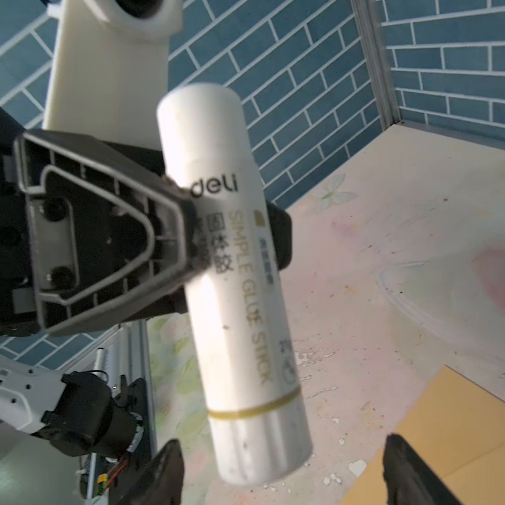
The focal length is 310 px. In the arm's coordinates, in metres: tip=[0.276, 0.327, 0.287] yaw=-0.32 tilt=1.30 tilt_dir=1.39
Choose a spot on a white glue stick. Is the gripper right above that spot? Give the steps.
White glue stick: at (237, 294)
Going straight down, the gripper lands at: (275, 452)
Error right in the picture ≈ 0.013 m, ignoring height (the point only appears left of the landing spot because of the viewpoint)
Error up in the picture ≈ 0.016 m
Picture right, in the arm's axes = (cos(yaw), sin(yaw)) = (cos(-0.32), sin(-0.32)) = (0.949, -0.315)
Picture up, in the arm's axes = (-sin(yaw), cos(yaw)) = (0.315, 0.949)
Move = error right × picture right + error up × picture up = 0.013 × (0.949, -0.315) + 0.016 × (0.315, 0.949) = (0.017, 0.011) m
Target = tip + move = (0.276, 0.327) + (0.017, 0.011) = (0.293, 0.338) m
Distance to move = √(0.017² + 0.011²) = 0.02025 m
Lined up (within 0.02 m)? 0.02025 ≥ 0.02, so no
